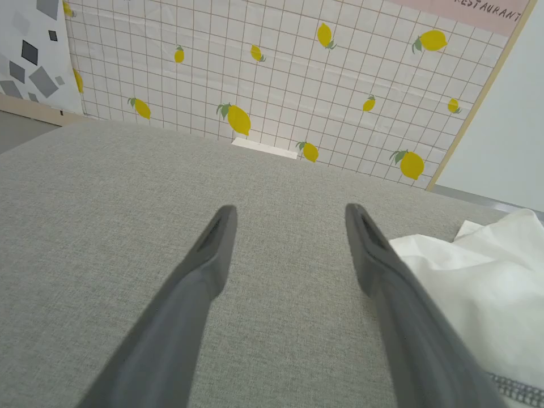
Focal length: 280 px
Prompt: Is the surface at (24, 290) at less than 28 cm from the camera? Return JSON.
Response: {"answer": true}

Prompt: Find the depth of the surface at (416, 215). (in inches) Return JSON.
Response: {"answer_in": 13.4}

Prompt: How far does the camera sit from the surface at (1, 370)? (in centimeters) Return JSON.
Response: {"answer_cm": 15.0}

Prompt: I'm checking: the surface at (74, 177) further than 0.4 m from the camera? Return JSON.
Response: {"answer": false}

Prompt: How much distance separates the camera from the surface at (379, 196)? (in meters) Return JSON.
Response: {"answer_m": 0.369}

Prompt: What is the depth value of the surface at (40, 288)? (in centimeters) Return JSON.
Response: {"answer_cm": 19.1}

